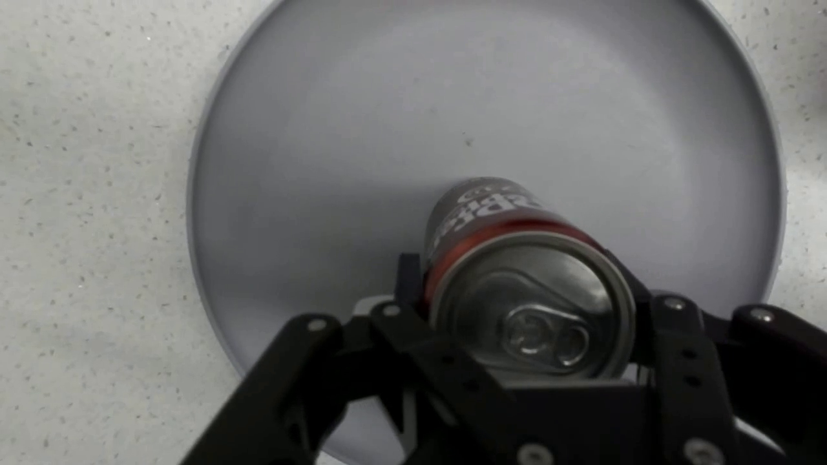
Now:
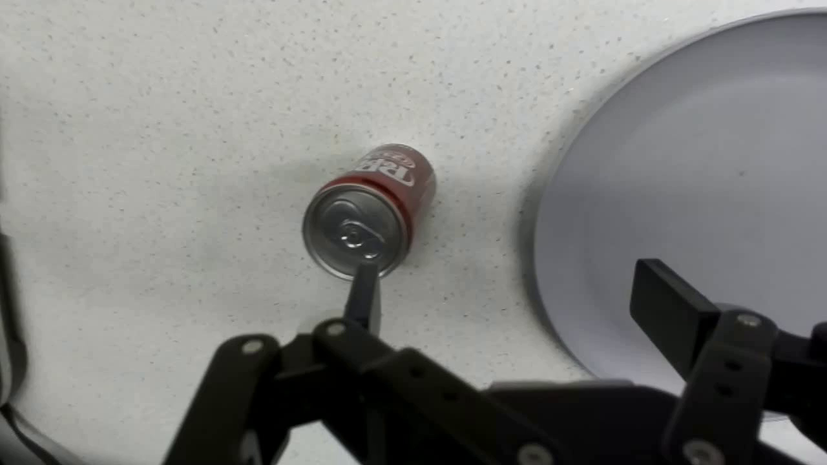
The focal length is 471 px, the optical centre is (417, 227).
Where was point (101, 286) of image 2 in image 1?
out of view
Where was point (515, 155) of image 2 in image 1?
[183, 73]
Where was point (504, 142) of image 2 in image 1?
[169, 51]
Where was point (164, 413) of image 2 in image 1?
out of view
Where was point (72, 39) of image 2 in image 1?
out of view
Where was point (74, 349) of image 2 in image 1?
out of view
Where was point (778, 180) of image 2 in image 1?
[513, 158]
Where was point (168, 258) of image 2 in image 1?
out of view
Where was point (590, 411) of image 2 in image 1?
on the gripper
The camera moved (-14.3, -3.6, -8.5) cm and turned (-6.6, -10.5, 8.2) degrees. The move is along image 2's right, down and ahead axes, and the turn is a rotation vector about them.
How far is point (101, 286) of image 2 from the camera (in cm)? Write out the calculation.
Match in image 1: out of view, so can't triangulate
Estimated depth ≈ 41.0 cm
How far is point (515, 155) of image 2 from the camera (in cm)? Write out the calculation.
Match in image 1: (183, 73)
Lens distortion: small
Corrected for the turn = (183, 73) rotated by (6.6, 10.5, -8.2) degrees = (254, 53)
Parallax in x = 254 − 515 = -261 px
Pixels from centre = 254 − 417 = -163 px
Depth = (focal length × move right − pixels from centre × move ahead) / parallax = (471 × (-14.3) − (-163) × (-8.5)) / (-261) = (-6735.3 − 1385.5) / (-261) = -8120.8 / (-261) = 31.1 cm
